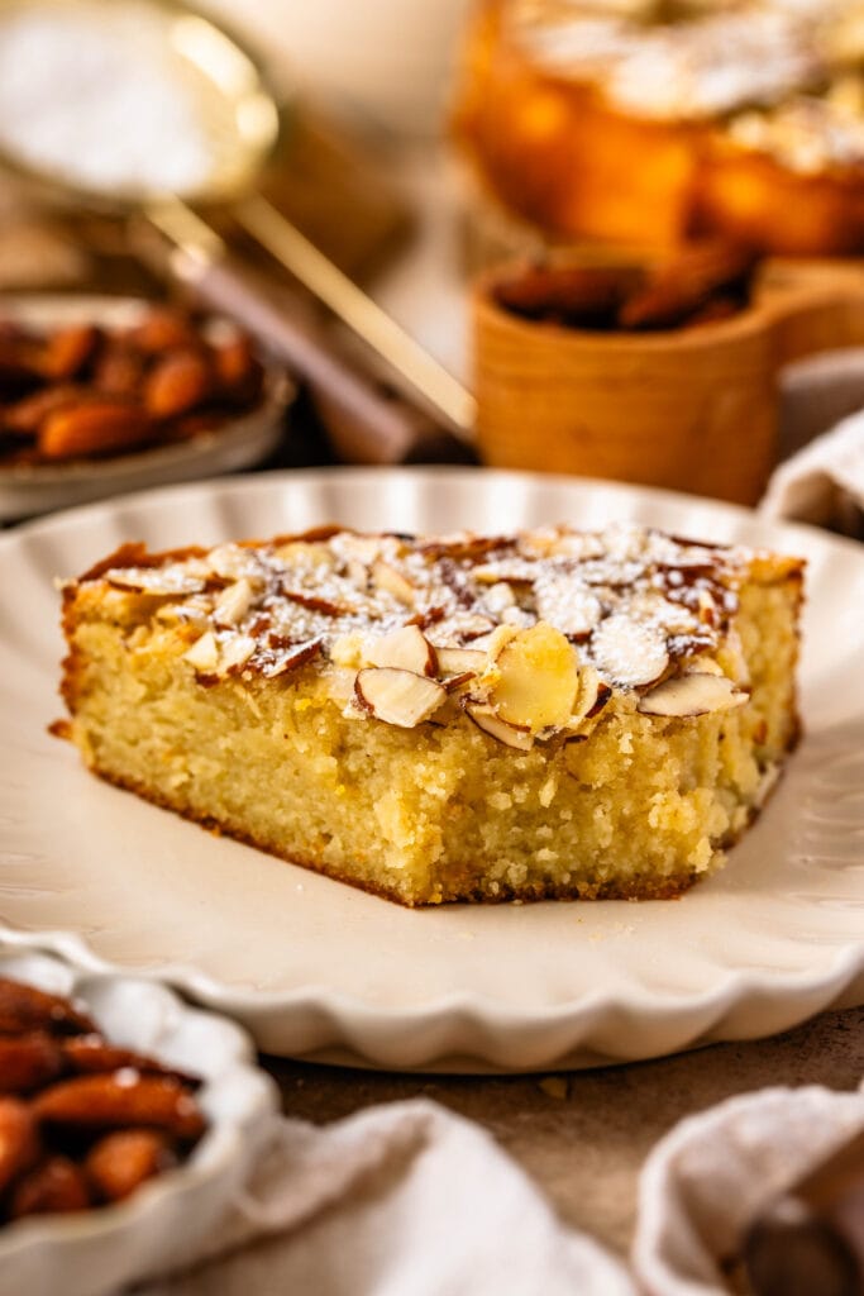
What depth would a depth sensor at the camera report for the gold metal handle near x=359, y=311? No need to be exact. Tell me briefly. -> It's roughly 60 centimeters from the lens.
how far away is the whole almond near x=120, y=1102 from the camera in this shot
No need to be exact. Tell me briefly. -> Estimated at 27 centimeters.
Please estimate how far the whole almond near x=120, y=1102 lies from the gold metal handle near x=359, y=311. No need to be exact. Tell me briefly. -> I get 35 centimeters.
